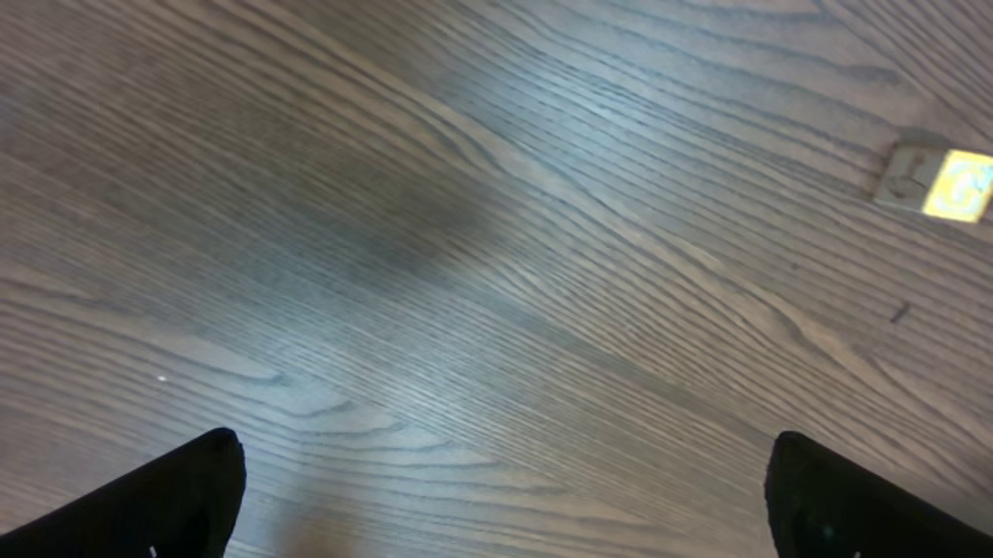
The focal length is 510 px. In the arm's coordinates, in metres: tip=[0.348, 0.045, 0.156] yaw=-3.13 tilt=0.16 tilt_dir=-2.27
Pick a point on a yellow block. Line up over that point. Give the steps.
Yellow block: pixel (959, 194)
Spot straight below the gripper: (462, 238)
Error right in the picture ≈ 0.230 m
Error up in the picture ≈ 0.027 m
Picture right, in the arm's axes = (cos(yaw), sin(yaw)) = (cos(-3.13), sin(-3.13)) = (-1.000, -0.012)
Picture up, in the arm's axes = (-sin(yaw), cos(yaw)) = (0.012, -1.000)
Move = error right × picture right + error up × picture up = 0.230 × (-1.000, -0.012) + 0.027 × (0.012, -1.000) = (-0.230, -0.030) m
New position = tip + move = (0.348, 0.045) + (-0.230, -0.030) = (0.118, 0.015) m
Length of the move = √((-0.230)² + (-0.030)²) = 0.232 m
Lined up before the move (within 0.02 m)? 0.232 ≥ 0.02, so no
